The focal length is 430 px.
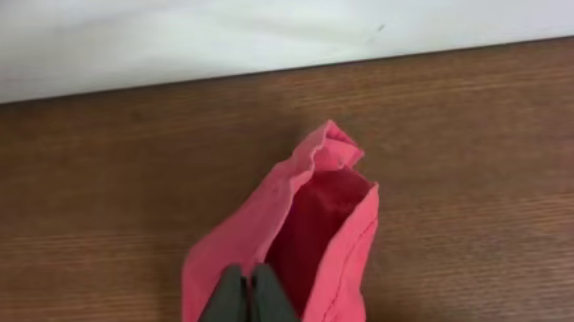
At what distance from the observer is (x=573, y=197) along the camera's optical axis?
235 mm

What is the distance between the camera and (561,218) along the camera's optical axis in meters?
0.233

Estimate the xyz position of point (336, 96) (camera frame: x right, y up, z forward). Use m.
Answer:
(0.028, 0.037, 0.246)

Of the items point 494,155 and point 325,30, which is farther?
point 494,155

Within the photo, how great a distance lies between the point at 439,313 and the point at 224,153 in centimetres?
13.7

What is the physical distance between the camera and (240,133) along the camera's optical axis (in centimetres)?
24.1

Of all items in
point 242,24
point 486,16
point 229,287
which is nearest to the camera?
point 229,287

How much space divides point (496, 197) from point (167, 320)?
183mm

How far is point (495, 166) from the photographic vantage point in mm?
238

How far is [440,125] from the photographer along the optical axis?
0.797 ft

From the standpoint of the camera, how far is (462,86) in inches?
9.76

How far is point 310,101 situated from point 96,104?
4.96 inches

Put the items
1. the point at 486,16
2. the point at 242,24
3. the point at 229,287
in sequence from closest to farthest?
1. the point at 229,287
2. the point at 242,24
3. the point at 486,16

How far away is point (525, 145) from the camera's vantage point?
0.790 feet

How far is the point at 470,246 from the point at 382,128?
0.248 feet

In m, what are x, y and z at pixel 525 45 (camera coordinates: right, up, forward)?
(0.138, 0.068, 0.254)

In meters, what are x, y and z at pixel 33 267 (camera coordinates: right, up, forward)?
(-0.138, -0.058, 0.225)

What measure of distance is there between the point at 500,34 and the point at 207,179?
182 mm

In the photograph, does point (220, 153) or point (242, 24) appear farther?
point (220, 153)

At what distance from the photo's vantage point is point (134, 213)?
0.231 meters

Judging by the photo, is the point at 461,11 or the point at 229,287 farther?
the point at 461,11

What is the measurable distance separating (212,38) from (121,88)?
77mm

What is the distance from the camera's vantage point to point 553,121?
9.60 inches
